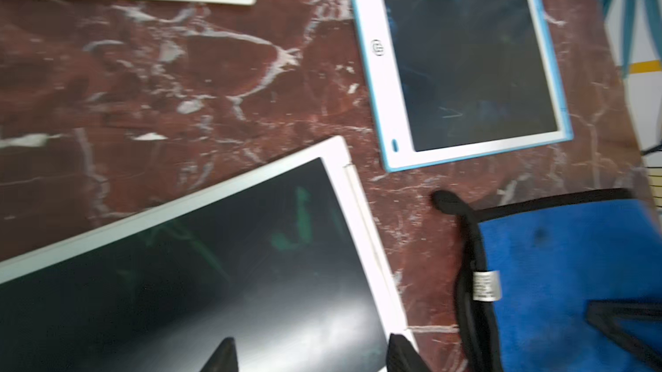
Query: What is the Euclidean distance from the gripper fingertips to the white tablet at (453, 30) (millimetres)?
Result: Something like 296 mm.
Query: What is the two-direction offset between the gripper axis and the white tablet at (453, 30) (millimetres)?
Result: The alignment correction needed for the white tablet at (453, 30) in the gripper's own frame is 134 mm to the right and 80 mm up.
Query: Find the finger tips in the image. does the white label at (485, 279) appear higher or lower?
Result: The white label at (485, 279) is higher in the image.
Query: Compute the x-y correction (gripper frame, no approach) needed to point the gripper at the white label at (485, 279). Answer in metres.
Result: The sideways and vertical offset from the gripper's axis to the white label at (485, 279) is 0.135 m to the right and 0.081 m down.
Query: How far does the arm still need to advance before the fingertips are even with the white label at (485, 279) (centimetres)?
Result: 11.1 cm forward.
